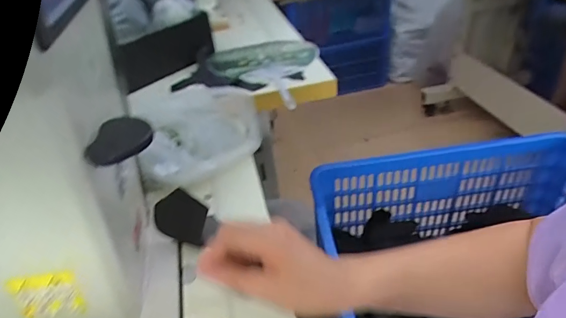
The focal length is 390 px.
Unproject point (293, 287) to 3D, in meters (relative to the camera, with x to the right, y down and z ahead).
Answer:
(0.008, 0.104, 0.314)

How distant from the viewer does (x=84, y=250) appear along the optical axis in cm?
31.5

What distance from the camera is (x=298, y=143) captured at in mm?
1615

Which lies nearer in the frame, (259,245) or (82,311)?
(259,245)

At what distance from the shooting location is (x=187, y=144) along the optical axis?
566mm

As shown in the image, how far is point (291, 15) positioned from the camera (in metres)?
2.108

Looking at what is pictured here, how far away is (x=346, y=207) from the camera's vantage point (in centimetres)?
90.4

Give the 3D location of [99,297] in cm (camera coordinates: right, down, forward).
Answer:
(-16.6, 12.5, 35.0)

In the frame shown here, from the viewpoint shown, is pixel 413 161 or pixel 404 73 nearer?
pixel 413 161

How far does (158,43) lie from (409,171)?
1.993 ft

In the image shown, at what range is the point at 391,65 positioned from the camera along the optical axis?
243.6 centimetres

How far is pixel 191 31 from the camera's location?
0.777 m

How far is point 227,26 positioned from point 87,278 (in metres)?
0.810

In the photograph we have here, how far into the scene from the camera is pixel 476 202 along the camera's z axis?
0.946 metres

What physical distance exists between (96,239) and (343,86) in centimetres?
230.5

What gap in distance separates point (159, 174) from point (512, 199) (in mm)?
855

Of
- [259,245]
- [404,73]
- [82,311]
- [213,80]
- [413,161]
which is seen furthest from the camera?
[404,73]

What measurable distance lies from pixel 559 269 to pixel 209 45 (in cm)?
71.4

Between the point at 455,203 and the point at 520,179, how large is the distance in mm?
161

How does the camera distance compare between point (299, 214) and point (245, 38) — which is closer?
point (245, 38)

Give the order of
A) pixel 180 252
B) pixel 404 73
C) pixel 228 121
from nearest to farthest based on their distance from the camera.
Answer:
pixel 180 252 < pixel 228 121 < pixel 404 73

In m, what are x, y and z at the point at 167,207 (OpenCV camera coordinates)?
(-0.139, 0.058, 0.465)

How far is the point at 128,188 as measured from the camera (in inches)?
16.28
